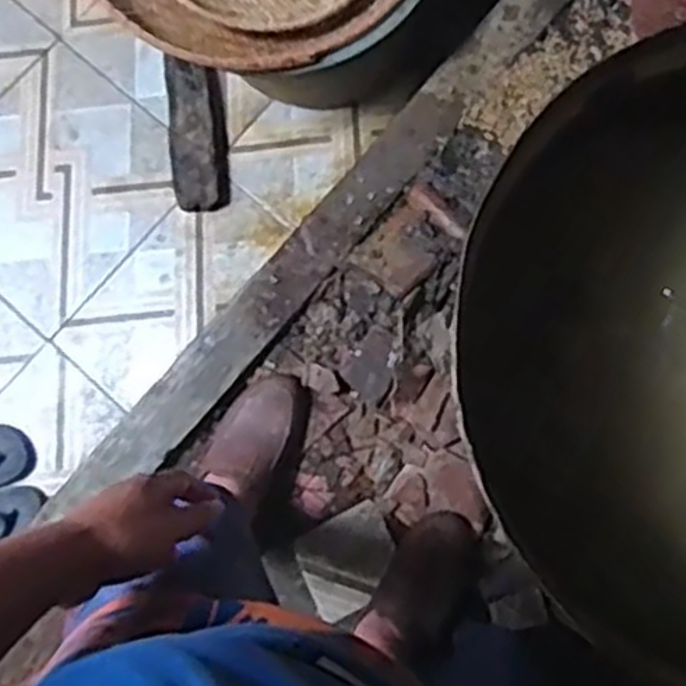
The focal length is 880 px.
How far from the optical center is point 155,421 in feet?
4.531

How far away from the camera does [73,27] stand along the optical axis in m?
1.661

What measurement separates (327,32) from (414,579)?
79.8 cm

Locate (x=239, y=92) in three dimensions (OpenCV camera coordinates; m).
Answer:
(-0.181, -0.449, 1.551)

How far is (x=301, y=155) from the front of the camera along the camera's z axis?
1.574 meters

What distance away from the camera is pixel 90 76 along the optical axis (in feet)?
5.408

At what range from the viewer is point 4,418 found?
1.585 m

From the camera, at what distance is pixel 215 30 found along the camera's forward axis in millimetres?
1281

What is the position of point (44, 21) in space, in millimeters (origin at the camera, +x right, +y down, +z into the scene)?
(-562, -617, 1685)

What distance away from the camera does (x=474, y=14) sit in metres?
1.445

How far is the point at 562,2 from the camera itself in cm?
133.3

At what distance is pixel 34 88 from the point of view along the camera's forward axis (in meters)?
1.671

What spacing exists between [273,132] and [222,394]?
0.494 metres

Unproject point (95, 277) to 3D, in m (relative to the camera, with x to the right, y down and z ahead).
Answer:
(-0.422, -0.125, 1.600)

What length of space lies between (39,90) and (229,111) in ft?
1.249
